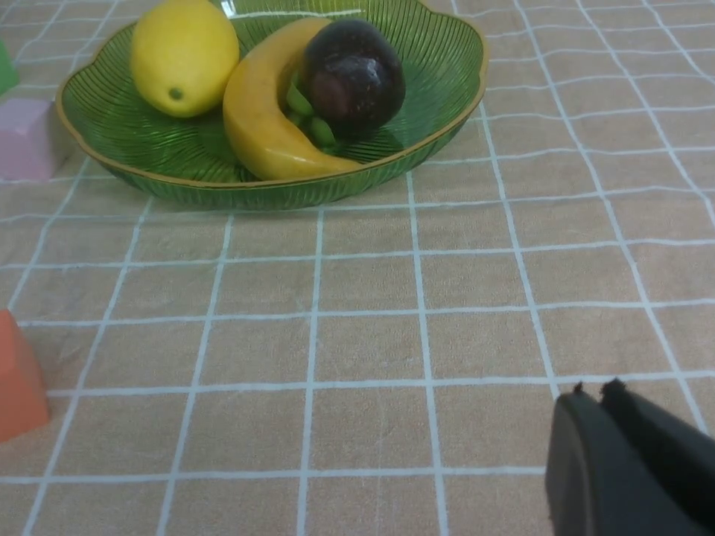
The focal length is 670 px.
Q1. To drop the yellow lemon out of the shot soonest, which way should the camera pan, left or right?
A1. right

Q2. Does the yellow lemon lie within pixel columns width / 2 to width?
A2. no

